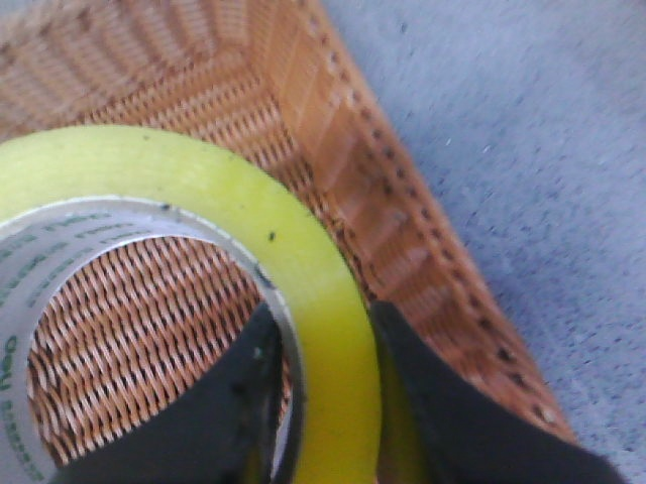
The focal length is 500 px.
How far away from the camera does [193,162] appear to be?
0.10m

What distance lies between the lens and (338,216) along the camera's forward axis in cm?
26.9

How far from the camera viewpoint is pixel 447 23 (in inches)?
12.44

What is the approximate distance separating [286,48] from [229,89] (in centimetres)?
4.9

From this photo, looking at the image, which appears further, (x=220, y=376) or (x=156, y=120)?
(x=156, y=120)

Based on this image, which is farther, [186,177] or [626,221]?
[626,221]

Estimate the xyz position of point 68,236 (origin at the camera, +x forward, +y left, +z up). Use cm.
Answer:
(11.9, 6.0, -0.3)

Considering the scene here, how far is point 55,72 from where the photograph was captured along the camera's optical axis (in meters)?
0.28

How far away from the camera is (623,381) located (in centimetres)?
25.4

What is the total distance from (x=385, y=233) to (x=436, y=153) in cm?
7.9

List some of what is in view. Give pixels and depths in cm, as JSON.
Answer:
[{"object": "brown wicker basket", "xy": [334, 151], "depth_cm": 25.5}, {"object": "tape", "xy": [203, 193], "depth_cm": 9.9}]

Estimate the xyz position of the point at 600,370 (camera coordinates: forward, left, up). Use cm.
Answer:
(25.7, -14.1, -7.6)

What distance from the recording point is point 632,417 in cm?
25.0

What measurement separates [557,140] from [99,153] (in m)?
0.26

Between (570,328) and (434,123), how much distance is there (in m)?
0.14

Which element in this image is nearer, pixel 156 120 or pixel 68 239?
pixel 68 239

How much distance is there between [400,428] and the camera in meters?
0.08

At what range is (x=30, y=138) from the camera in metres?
0.10
